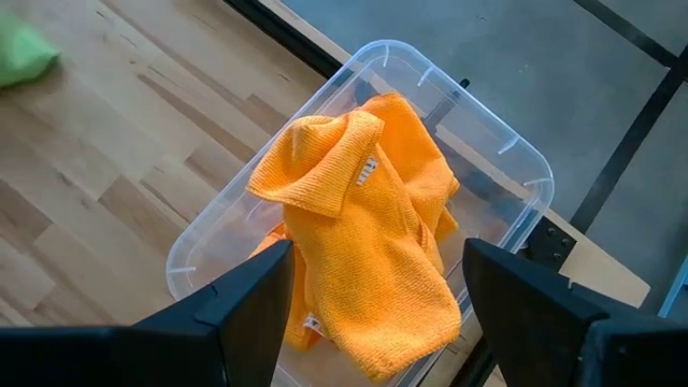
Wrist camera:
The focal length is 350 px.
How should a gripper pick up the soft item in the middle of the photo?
Pinch a raised fold of the fabric and lift it slowly straight up, so that it doesn't drag the container along.
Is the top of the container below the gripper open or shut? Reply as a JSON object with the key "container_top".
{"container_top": "open"}
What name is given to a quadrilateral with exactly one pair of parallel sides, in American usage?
A trapezoid
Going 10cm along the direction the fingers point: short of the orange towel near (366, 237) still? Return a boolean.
True
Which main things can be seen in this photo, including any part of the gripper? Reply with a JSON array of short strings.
["orange cloth", "clear plastic bin", "black gripper fingers", "wooden surface", "green object at the left edge", "grey floor with black lines"]
